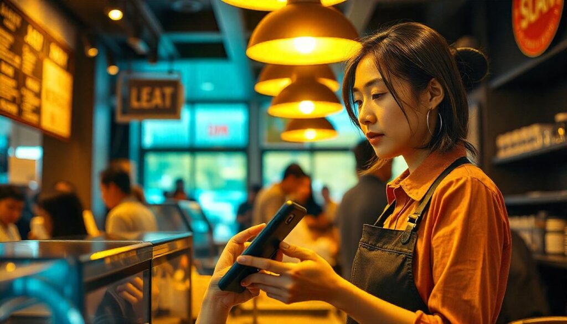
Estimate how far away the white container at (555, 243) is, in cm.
373.0
